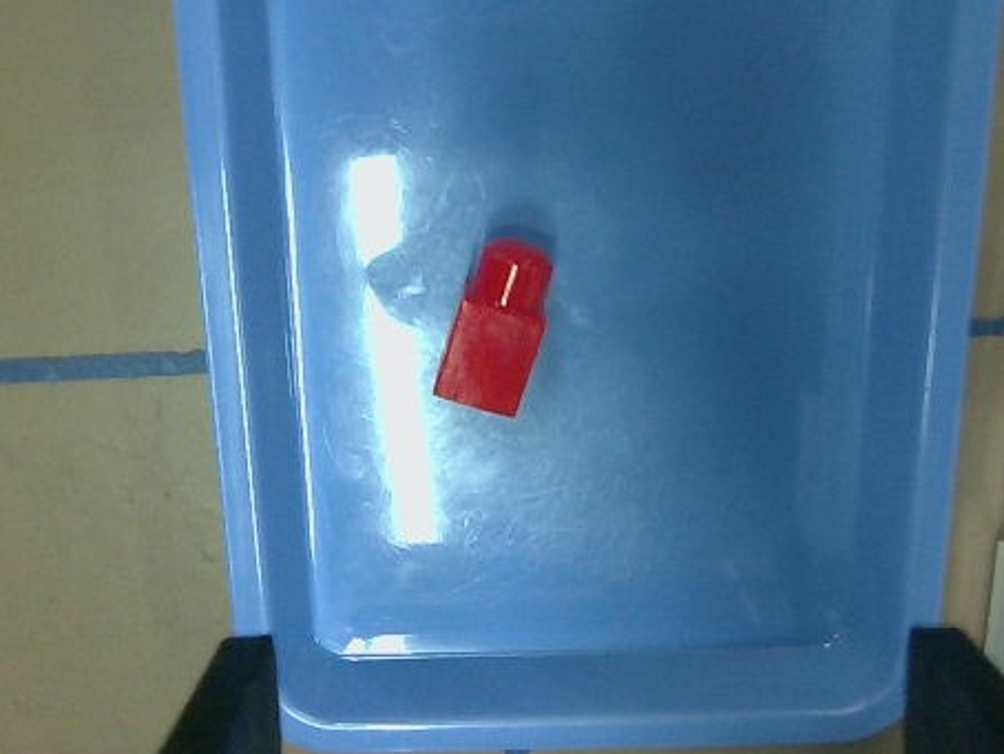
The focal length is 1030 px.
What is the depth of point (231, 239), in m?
0.344
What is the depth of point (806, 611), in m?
0.410
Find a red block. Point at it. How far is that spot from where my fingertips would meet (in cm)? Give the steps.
Where the fingertips would meet: pixel (585, 652), depth ≈ 16.0 cm
Red block: pixel (492, 348), depth ≈ 34.8 cm
Forward = object depth − fingertip depth = 34.8 − 16.0 = 18.8 cm
Right of the fingertips ≈ -1.7 cm
Down from the fingertips ≈ -3.6 cm
Straight-line distance = √(forward² + right² + down²) = √(18.8² + (-1.7)² + (-3.6)²) = 19.2 cm
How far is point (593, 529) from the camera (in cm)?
40.0
